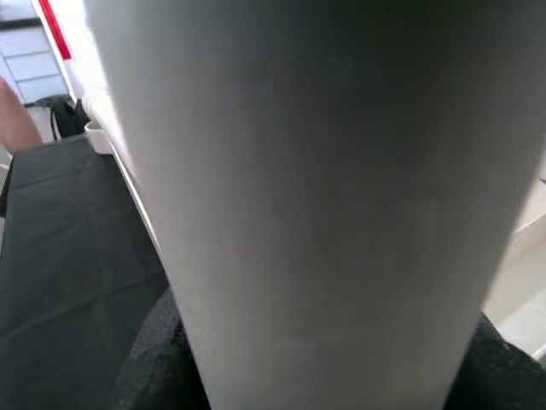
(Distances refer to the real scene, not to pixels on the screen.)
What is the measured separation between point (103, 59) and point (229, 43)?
2.5 cm

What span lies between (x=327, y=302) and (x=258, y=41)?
0.037 metres

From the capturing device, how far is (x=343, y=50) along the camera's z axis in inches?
1.45

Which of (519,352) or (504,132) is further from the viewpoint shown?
(519,352)

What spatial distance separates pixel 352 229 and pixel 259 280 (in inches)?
0.62

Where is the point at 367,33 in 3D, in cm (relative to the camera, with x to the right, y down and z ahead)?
(1.0, -1.7, 3.6)

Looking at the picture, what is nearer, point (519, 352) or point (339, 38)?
point (339, 38)

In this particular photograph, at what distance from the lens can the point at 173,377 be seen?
6.1 centimetres

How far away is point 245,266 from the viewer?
0.167 ft

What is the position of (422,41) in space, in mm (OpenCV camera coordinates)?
(16, -17, 36)

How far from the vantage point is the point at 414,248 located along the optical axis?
0.048 metres

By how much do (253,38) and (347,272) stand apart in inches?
1.30

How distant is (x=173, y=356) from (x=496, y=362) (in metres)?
0.059

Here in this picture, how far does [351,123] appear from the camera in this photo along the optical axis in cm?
4.0

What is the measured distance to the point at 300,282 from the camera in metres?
0.051

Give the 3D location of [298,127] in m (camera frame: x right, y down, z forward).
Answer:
(0.003, -0.009, 0.041)

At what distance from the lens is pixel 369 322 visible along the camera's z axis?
5.4cm

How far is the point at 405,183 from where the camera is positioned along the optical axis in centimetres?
4.3

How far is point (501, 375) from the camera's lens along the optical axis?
0.061 m

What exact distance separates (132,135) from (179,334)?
0.038 metres
